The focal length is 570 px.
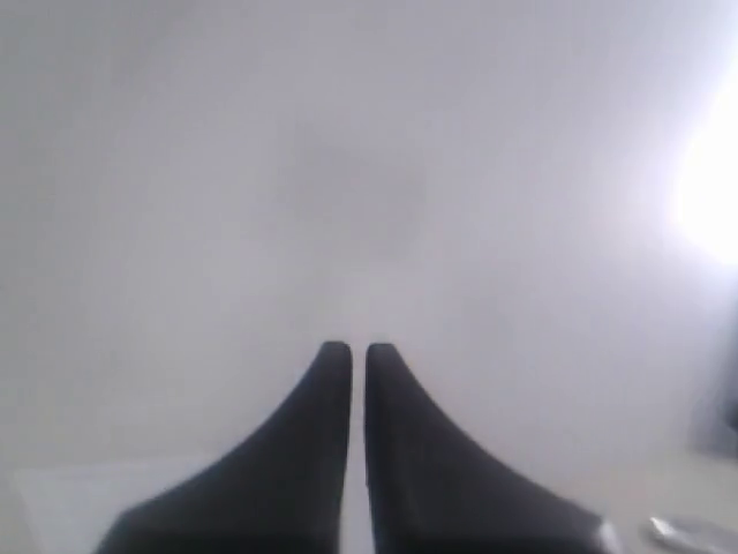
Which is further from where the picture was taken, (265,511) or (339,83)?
(339,83)

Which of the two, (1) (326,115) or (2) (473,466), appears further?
(1) (326,115)

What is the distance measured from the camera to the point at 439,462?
0.221ft

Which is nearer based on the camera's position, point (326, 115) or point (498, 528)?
point (498, 528)

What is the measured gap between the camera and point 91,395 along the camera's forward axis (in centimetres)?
55.0

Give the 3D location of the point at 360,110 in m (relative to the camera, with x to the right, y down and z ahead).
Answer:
(-0.007, -0.142, 0.573)

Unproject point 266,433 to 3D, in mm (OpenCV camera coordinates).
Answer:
(-15, 28, 86)

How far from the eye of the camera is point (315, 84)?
1.788 ft

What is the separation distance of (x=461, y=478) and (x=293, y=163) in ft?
1.70

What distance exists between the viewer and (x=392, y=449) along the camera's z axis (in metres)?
0.07

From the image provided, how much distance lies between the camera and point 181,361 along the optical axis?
582mm

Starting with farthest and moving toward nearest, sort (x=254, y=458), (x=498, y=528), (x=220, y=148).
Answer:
1. (x=220, y=148)
2. (x=254, y=458)
3. (x=498, y=528)

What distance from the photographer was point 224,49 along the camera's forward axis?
0.50m

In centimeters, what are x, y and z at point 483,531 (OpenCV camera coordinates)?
(1.0, 2.4, 4.9)

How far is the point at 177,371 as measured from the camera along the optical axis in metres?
0.58

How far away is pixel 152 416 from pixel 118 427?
0.108 feet

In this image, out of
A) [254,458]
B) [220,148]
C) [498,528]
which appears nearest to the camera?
[498,528]

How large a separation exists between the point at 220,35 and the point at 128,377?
0.34m

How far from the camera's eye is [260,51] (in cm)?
51.4

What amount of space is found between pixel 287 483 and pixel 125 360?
54.7 cm

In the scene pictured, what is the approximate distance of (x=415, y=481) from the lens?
0.06 m
